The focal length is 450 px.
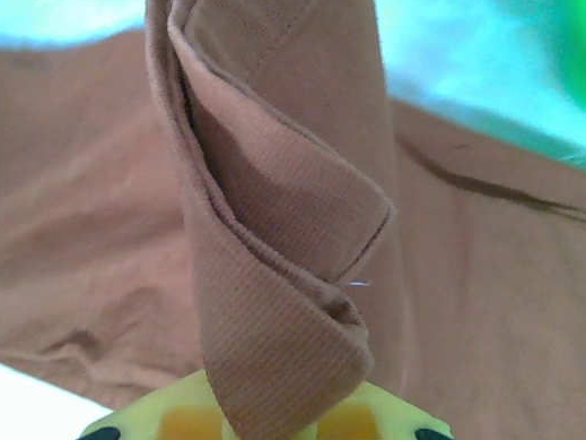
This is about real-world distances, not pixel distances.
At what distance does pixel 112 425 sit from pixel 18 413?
338 millimetres

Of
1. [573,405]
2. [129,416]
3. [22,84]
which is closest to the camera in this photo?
[129,416]

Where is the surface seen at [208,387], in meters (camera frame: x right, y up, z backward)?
(-0.014, -0.028, -0.075)

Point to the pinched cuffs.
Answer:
[278, 218]

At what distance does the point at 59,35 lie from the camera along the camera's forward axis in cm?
35.4

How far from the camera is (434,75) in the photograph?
0.305 metres

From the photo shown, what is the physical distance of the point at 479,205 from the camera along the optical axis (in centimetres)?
29.0

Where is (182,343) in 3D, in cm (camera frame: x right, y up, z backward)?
(-7.8, -8.6, -30.9)

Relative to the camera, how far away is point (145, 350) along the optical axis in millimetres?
311

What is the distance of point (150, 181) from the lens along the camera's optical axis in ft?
1.027

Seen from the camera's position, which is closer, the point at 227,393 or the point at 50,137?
the point at 227,393

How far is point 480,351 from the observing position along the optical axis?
28.3 cm

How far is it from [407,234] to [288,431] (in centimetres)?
24.3

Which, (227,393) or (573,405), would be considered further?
(573,405)

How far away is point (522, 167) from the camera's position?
28.9cm

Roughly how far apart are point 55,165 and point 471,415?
13.01 inches

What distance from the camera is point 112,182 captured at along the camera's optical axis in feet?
1.044

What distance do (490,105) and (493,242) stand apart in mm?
90
